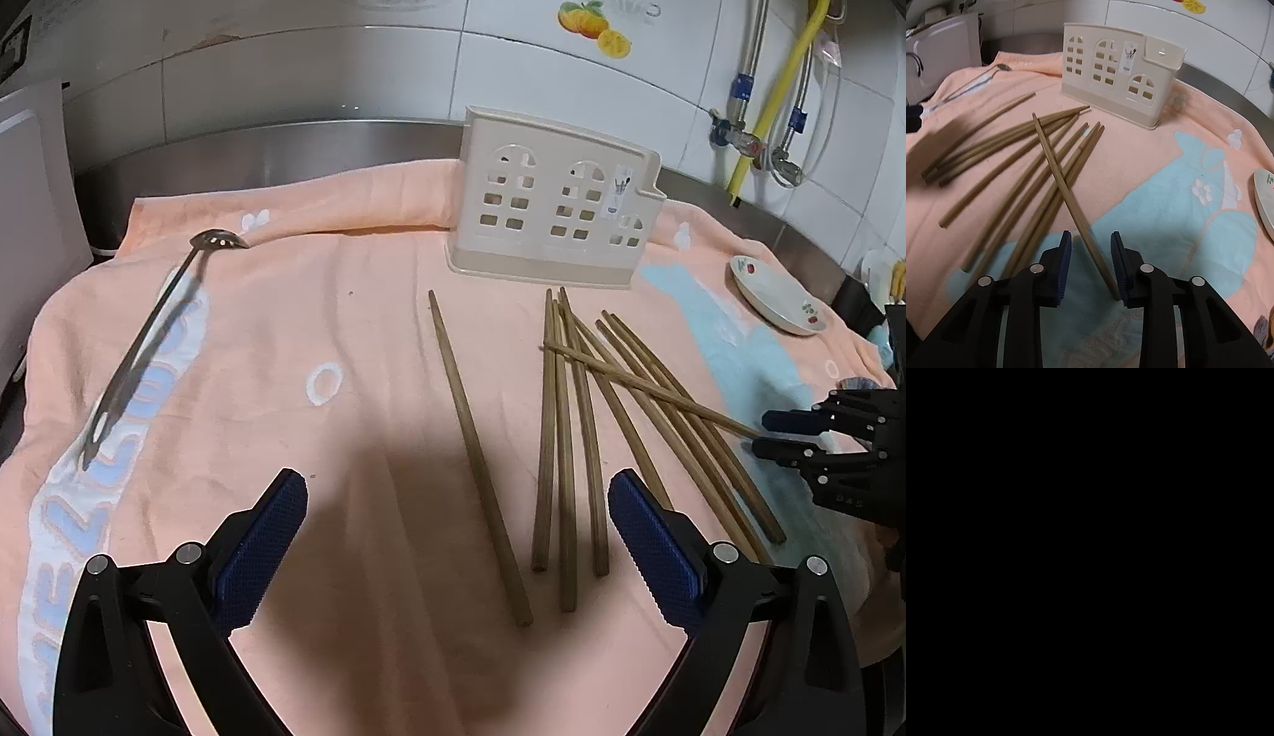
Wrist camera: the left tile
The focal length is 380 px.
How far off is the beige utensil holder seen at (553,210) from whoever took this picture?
0.291m.
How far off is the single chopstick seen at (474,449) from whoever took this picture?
0.208m.
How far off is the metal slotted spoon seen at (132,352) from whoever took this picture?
0.205m.
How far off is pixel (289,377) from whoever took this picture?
0.224m.
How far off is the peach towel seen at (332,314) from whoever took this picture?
0.271m.
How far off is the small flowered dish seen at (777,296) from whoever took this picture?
0.423m.
